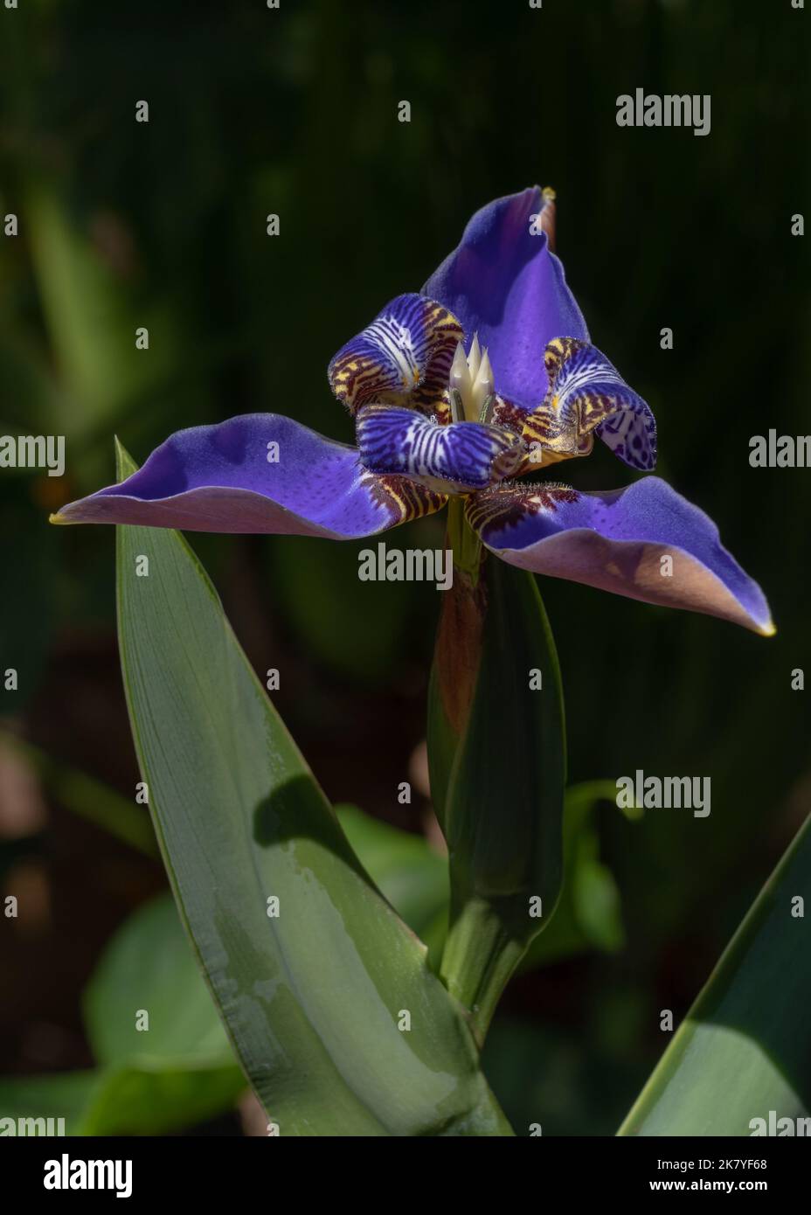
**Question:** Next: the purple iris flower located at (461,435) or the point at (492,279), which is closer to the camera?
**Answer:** The purple iris flower located at (461,435).

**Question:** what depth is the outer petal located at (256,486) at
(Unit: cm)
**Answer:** Around 25.5 centimetres.

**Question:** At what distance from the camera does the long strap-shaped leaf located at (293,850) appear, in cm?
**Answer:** Around 25.4 centimetres.

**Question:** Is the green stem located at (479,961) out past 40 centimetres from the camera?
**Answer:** No.

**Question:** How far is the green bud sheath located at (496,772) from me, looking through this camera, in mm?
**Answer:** Around 249 millimetres.

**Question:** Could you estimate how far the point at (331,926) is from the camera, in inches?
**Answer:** Around 10.0 inches.

